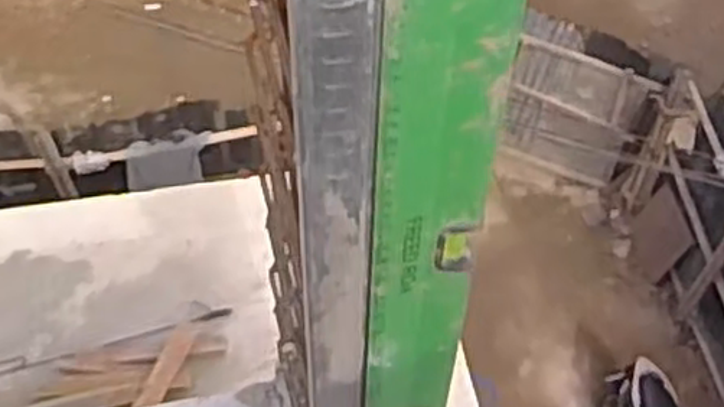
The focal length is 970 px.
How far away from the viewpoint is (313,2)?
359 millimetres

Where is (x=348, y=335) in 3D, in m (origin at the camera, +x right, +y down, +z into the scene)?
(-0.007, 0.079, 0.598)

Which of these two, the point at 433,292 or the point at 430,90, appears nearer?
the point at 430,90

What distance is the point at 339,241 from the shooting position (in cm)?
50.7

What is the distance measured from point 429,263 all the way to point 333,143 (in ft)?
0.406

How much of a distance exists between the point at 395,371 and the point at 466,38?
30.1 centimetres

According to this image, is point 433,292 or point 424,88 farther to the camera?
point 433,292

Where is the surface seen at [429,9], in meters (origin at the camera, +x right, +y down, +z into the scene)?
(0.026, -0.076, 0.374)

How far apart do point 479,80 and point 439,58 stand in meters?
0.025

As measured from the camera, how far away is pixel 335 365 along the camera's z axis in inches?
24.73

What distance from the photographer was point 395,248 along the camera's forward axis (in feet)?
1.669

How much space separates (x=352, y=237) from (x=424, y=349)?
0.150 m

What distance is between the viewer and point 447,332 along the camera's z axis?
0.614 m

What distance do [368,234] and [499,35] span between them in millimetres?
151

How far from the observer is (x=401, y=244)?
511 millimetres

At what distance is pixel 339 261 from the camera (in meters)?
0.527

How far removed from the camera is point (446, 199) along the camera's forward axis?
1.588ft

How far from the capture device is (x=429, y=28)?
0.382 metres

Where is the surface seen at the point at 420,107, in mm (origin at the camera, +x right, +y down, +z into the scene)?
(26, -42, 421)

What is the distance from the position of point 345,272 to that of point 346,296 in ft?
0.087
